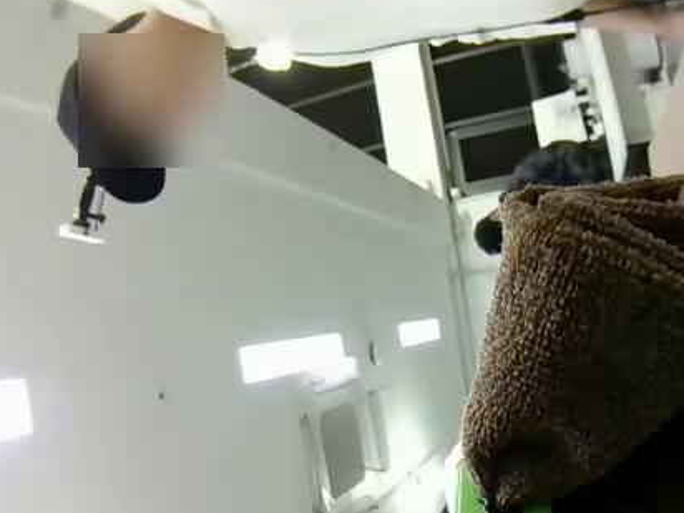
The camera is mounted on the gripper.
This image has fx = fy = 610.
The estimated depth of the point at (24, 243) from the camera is 177.8 centimeters.
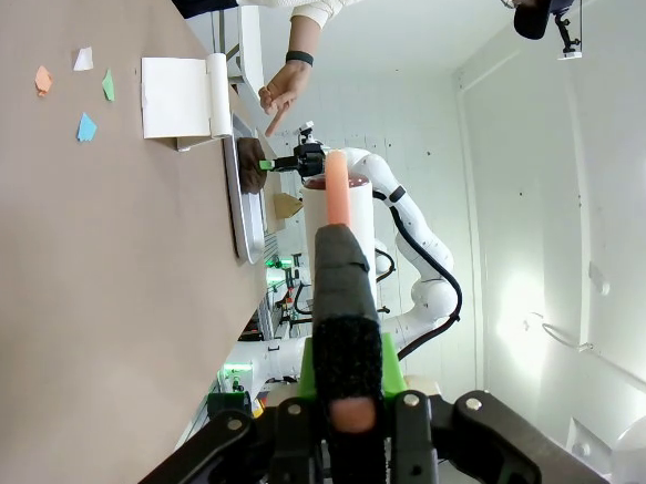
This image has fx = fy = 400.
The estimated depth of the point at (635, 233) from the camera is 172.5 centimeters.
